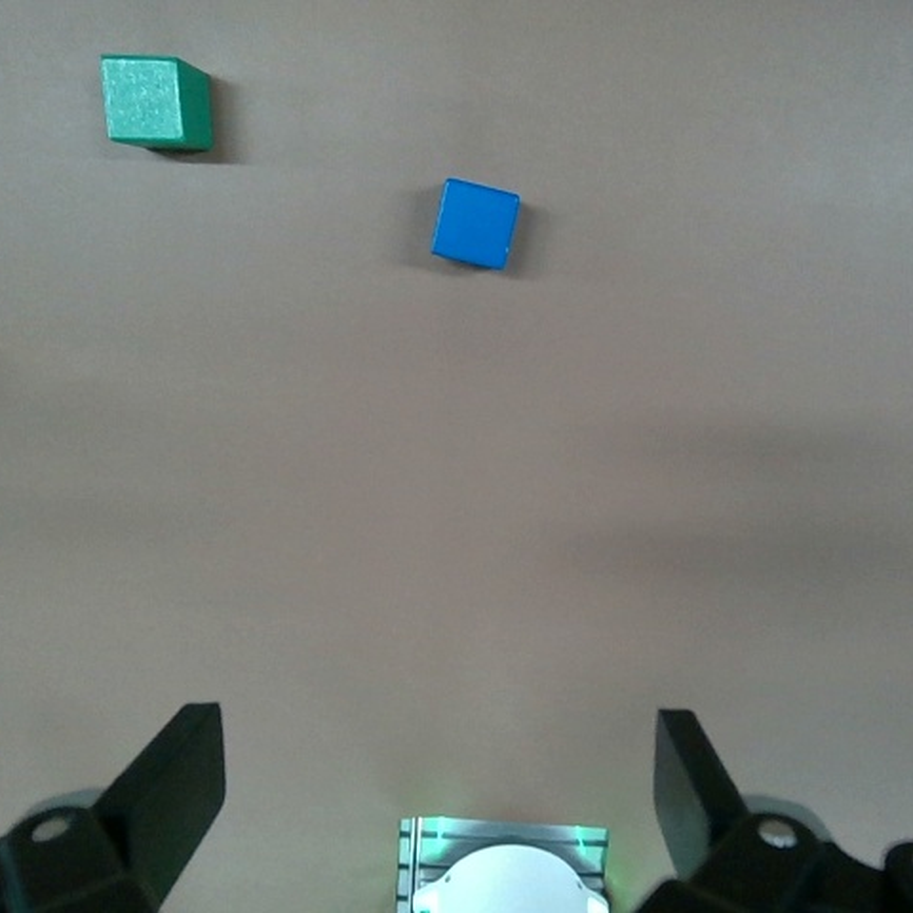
Operator: Tap the green block at 158,99 on its right side, camera view. Does the green block at 158,99 end up closer or farther, relative to the blue block at 476,219?
Robot: farther
Operator: Which direction would be a mistaken instruction for sliding from the green block at 158,99 over to the blue block at 476,219 in this image, right or left?
Robot: left
